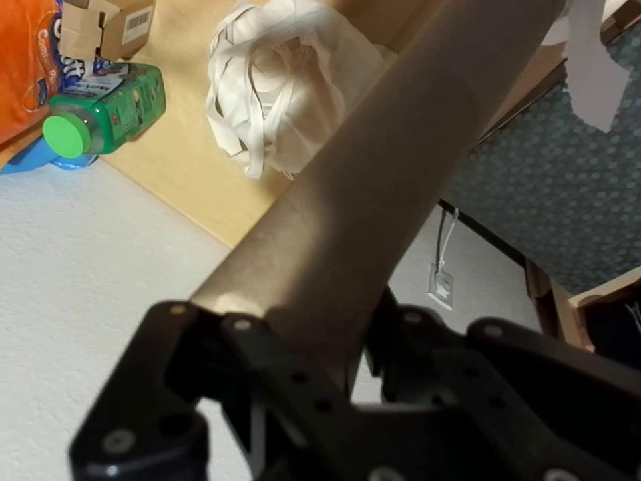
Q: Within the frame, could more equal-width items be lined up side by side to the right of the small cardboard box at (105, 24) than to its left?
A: yes
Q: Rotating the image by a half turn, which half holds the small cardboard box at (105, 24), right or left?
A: right
